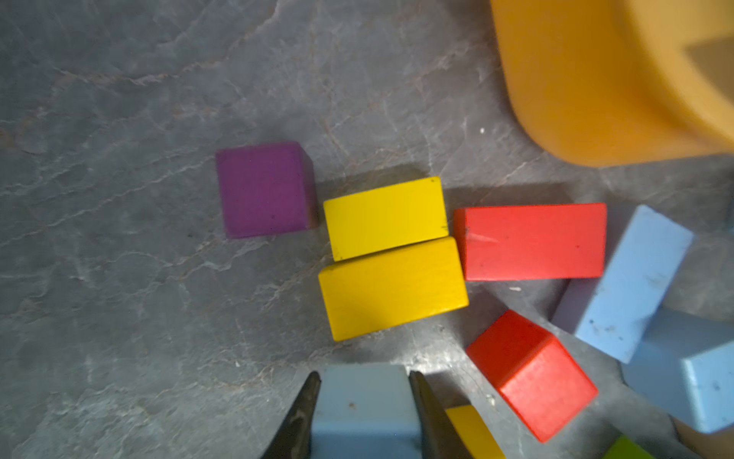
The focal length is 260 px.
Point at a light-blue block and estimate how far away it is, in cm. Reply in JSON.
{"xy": [605, 311], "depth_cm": 10.9}
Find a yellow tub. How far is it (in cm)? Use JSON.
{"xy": [620, 70], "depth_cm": 6.2}
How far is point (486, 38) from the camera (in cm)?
11.7
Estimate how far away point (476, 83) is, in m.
0.118
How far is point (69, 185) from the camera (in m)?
0.114
